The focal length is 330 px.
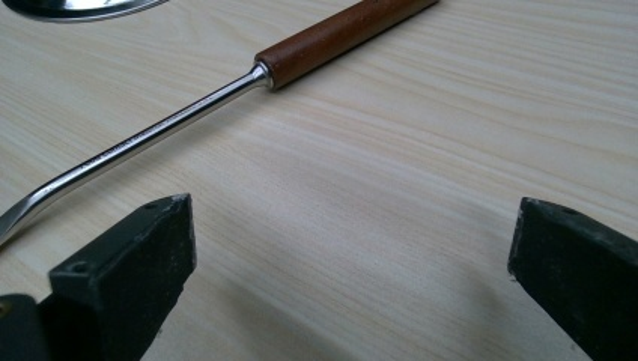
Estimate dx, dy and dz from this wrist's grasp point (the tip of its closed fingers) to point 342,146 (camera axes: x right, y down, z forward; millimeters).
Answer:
(1, -21, 24)

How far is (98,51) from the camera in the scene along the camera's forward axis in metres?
0.181

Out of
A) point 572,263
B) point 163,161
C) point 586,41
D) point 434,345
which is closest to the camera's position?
point 572,263

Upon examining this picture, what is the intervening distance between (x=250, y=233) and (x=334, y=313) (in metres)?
0.040

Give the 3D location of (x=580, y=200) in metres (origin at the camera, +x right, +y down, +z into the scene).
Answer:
(0.095, 0.007, 0.117)

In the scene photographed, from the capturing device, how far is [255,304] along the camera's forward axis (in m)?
0.103

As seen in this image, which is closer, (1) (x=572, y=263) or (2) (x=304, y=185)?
(1) (x=572, y=263)

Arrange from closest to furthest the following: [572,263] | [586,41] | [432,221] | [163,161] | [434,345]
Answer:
[572,263] → [434,345] → [432,221] → [163,161] → [586,41]

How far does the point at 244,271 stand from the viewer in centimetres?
10.9

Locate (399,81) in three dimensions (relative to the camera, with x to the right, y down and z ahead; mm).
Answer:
(39, -47, 156)

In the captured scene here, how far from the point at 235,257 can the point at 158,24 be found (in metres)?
0.159

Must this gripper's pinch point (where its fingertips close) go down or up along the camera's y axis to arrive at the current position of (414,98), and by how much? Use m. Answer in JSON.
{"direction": "up", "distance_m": 0.044}

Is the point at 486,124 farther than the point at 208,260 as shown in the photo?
Yes

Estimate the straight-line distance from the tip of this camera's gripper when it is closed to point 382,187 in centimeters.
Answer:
2.0

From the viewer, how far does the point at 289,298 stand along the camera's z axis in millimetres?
103

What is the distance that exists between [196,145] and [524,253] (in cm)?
12.4

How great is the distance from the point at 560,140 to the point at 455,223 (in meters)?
0.062

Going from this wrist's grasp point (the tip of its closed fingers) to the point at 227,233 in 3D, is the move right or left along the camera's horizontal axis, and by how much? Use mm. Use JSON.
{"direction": "left", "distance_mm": 41}

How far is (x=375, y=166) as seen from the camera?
0.426ft

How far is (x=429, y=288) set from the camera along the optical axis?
10.3cm

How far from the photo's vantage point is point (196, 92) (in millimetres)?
158

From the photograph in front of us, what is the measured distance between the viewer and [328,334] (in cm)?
9.7

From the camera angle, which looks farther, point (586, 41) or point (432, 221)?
point (586, 41)

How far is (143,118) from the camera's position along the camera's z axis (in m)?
0.151

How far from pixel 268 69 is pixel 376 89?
5.1cm

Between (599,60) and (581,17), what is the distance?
0.037 metres

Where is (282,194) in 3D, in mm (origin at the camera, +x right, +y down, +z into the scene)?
(-14, 6, 125)
